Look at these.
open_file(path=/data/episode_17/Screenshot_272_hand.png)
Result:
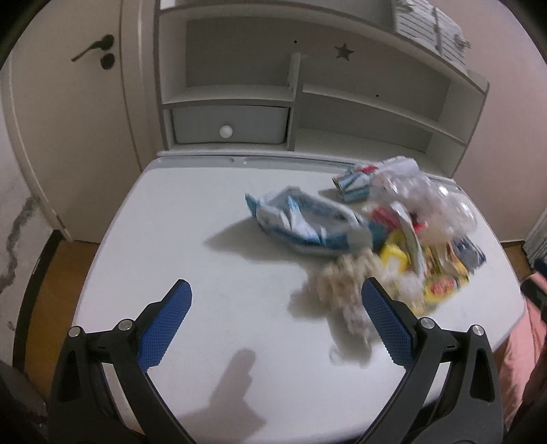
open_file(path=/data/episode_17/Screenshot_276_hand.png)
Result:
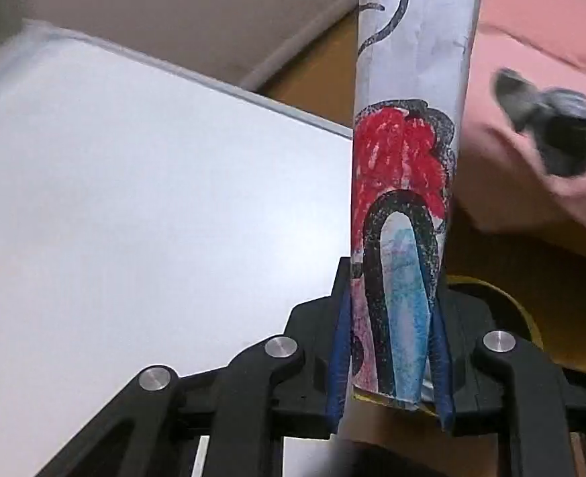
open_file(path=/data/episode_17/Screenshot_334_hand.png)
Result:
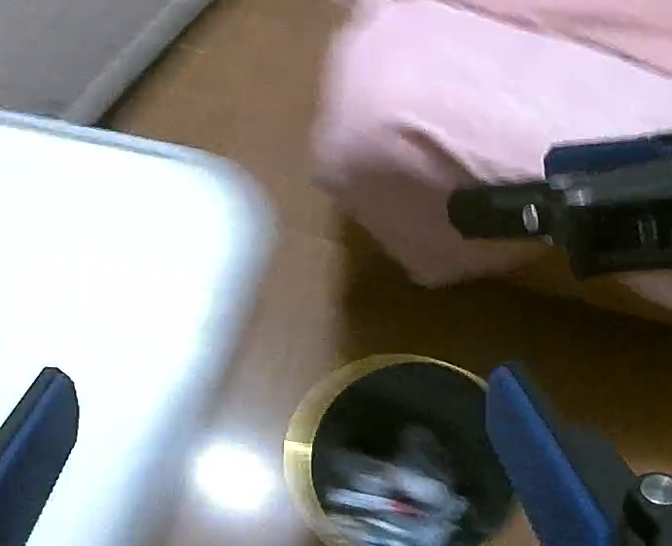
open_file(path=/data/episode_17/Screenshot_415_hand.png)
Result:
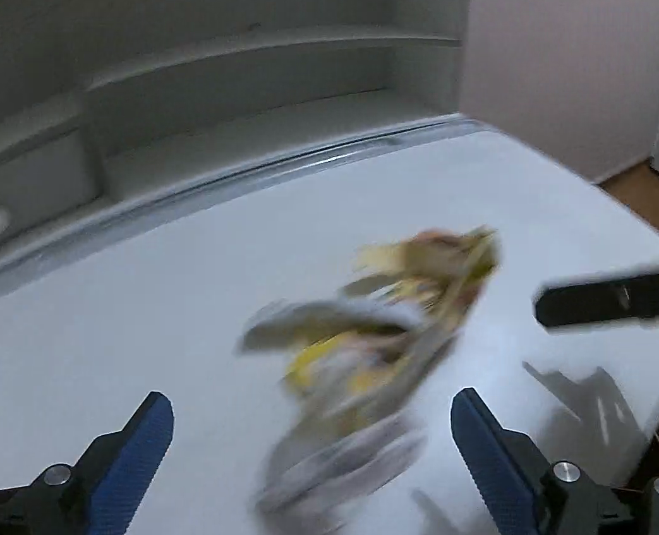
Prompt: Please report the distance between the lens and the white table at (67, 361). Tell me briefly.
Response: 21.9 centimetres or so.

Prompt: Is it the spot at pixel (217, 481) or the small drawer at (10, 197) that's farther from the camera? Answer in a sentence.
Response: The small drawer at (10, 197) is further away.

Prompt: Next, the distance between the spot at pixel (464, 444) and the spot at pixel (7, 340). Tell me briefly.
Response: 32.0 centimetres or so.

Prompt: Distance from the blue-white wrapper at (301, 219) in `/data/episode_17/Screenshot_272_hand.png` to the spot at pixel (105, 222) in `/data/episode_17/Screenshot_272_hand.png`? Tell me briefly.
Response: Around 92.7 centimetres.

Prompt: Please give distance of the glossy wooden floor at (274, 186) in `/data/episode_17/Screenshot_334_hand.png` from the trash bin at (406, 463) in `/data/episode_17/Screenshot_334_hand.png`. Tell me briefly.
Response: Estimated: 61.9 centimetres.

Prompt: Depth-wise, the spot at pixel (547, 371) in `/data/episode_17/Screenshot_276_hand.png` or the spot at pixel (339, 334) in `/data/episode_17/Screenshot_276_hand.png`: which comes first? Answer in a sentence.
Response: It looks like the spot at pixel (547, 371) in `/data/episode_17/Screenshot_276_hand.png` is nearer.

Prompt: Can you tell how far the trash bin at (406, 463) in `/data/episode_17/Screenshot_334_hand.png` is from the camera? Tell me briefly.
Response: Estimated at 73.9 centimetres.

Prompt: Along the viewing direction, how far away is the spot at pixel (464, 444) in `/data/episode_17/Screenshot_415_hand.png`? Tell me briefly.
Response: Close to 10.0 centimetres.

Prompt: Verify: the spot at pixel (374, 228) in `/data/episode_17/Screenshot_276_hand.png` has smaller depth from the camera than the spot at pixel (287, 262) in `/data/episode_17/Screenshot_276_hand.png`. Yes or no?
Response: Yes.

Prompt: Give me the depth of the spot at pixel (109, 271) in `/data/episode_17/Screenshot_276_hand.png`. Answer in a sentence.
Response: I'd say 20.1 centimetres.

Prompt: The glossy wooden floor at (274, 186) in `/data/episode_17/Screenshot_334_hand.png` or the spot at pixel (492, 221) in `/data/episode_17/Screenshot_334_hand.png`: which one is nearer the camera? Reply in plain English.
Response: The spot at pixel (492, 221) in `/data/episode_17/Screenshot_334_hand.png`, by the look of it.

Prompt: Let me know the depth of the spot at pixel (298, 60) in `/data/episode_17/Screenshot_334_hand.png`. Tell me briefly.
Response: About 145.2 centimetres.

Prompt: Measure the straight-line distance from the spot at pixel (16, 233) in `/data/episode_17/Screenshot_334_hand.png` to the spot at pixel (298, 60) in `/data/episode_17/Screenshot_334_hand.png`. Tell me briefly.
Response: About 135.3 centimetres, straight-line.

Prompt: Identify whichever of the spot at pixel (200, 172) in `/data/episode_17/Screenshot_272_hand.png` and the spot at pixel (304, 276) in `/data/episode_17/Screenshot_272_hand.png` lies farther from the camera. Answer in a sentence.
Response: That's the spot at pixel (200, 172) in `/data/episode_17/Screenshot_272_hand.png`.

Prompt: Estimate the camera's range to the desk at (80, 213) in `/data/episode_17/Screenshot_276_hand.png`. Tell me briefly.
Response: About 22.0 centimetres from the camera.

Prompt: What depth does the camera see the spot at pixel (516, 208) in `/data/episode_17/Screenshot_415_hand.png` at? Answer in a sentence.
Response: Its depth is about 37.6 centimetres.

